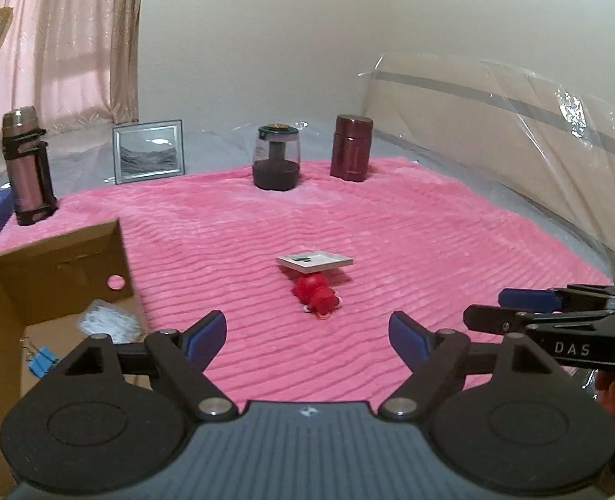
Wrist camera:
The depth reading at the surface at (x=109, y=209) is 59.9 centimeters.
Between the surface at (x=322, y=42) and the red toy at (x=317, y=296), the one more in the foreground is the red toy at (x=317, y=296).
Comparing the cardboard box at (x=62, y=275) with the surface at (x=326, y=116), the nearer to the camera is the cardboard box at (x=62, y=275).
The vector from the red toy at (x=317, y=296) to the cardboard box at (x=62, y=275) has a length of 35.4 centimeters.
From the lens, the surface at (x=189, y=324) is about 38.9 centimeters away.
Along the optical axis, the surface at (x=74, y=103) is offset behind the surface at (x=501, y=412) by 143.8 centimeters.
